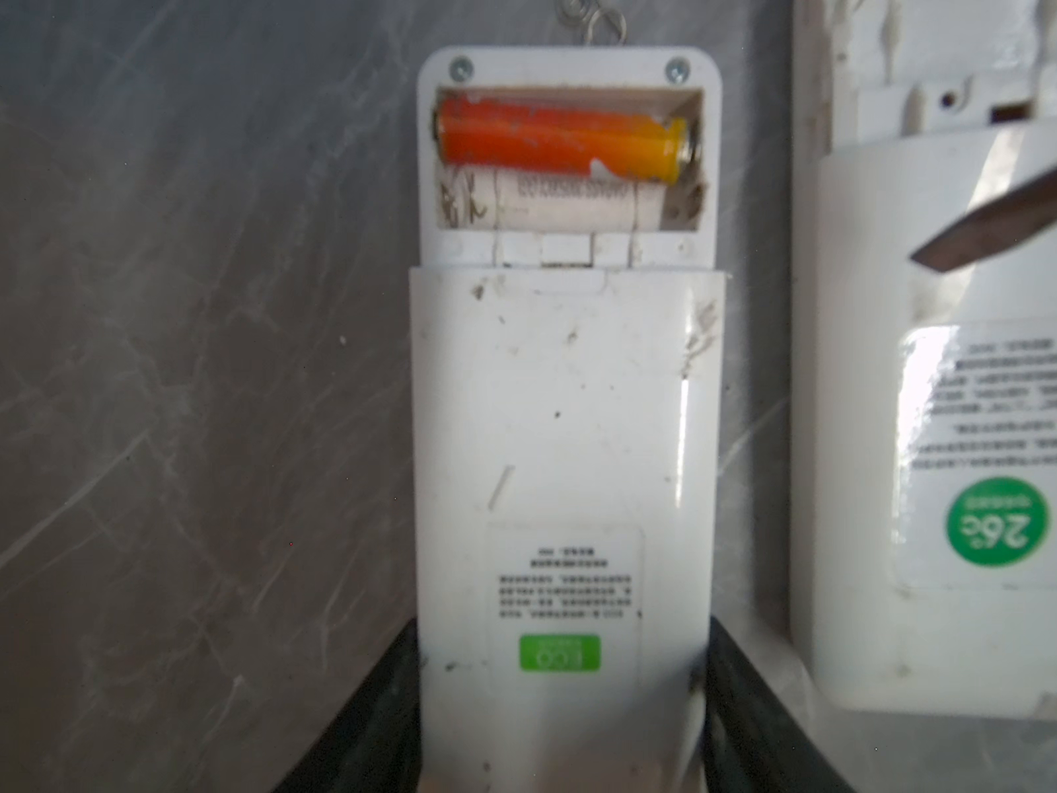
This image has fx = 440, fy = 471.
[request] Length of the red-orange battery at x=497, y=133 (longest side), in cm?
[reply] close to 4 cm
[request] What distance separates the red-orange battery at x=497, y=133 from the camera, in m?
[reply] The camera is 0.07 m from the red-orange battery at x=497, y=133.
